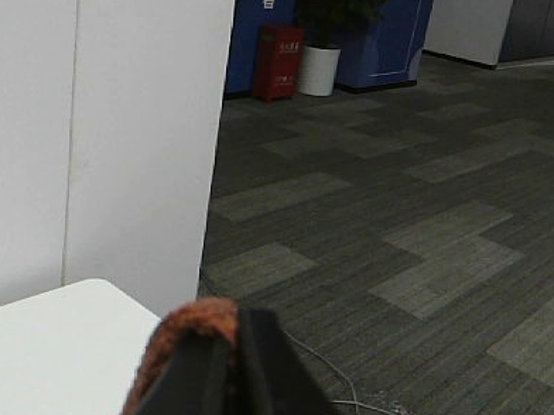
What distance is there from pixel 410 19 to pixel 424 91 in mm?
666

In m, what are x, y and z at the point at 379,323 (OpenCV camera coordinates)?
(0.386, 0.441, 2.710)

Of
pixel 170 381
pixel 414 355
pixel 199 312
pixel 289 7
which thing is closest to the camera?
pixel 170 381

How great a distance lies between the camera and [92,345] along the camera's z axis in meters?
1.040

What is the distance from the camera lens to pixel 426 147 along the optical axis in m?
4.872

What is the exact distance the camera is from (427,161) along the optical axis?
15.132ft

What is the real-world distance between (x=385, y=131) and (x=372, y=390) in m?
3.054

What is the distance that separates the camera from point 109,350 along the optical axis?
103.6cm

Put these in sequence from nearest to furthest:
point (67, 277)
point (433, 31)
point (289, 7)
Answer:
point (67, 277), point (289, 7), point (433, 31)

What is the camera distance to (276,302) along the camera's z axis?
2737mm

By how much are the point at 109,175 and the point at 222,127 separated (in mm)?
3533

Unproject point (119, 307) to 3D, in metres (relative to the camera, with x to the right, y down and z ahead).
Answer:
(-0.262, 0.166, 1.152)

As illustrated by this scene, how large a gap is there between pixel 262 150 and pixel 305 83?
1.656 metres

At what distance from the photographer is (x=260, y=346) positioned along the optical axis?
102 millimetres

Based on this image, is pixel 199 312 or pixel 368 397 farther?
pixel 368 397

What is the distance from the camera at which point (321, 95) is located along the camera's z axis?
5.917 m

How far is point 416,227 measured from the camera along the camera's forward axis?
11.768 feet

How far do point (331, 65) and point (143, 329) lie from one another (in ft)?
16.359

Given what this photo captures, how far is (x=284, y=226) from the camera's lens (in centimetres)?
338.7

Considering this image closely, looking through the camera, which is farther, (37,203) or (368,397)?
(368,397)

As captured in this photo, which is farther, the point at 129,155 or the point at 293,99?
the point at 293,99

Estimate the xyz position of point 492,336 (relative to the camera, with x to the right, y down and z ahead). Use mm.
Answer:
(811, 487, 2745)

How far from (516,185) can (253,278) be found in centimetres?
221.1
